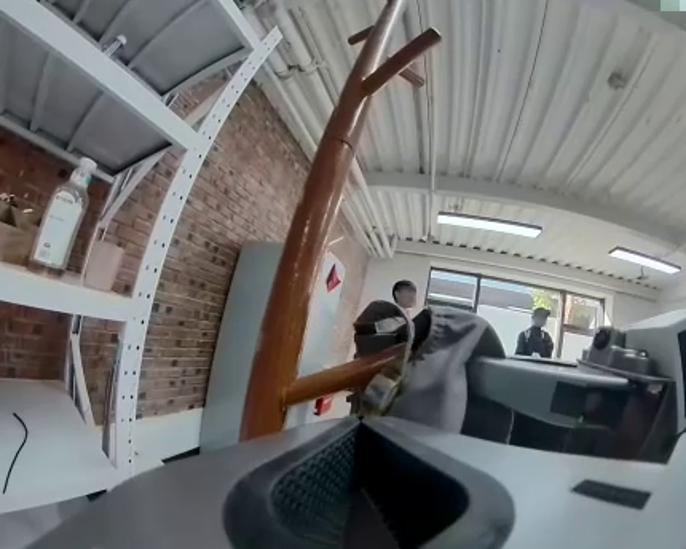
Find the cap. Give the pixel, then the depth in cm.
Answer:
[447, 367], 12.6 cm

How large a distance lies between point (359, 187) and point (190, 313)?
1896mm

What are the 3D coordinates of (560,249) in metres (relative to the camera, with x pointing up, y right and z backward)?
(0.454, 3.229, -2.831)

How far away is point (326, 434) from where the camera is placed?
87mm

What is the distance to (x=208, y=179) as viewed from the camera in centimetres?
126.1

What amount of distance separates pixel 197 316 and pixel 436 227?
10.976 ft

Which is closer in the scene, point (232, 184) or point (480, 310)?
point (232, 184)

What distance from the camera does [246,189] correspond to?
1.548m

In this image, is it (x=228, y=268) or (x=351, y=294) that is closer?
(x=228, y=268)

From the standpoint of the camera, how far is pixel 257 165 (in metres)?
1.604

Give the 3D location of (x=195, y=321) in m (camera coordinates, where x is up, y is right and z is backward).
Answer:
(-0.259, -0.864, -1.271)

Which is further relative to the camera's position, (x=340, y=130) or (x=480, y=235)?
(x=480, y=235)

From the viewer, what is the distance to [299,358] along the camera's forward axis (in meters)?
0.157

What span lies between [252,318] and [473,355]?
132.5 centimetres

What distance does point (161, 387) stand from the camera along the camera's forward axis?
1058 mm

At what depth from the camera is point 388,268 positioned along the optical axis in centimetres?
430.1

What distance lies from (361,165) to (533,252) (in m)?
2.997

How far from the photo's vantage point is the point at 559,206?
1.885 m
